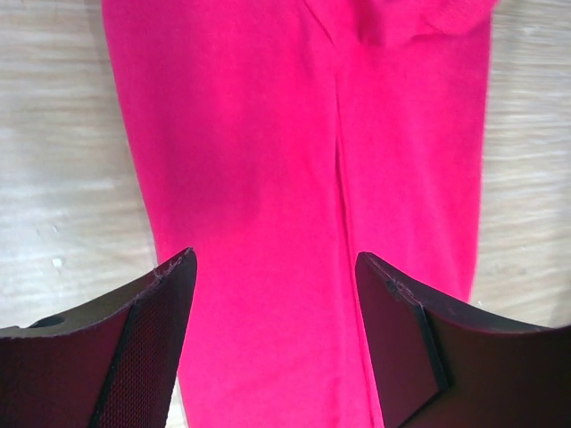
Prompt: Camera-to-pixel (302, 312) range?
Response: about 23.8 cm

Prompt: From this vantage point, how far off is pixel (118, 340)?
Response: about 7.7 cm

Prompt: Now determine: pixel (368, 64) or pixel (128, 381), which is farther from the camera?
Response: pixel (368, 64)

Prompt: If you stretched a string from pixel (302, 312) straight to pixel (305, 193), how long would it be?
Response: about 8.3 cm

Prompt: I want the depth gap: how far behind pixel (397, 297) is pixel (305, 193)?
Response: about 11.5 cm

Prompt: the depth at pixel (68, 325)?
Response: about 7.3 cm

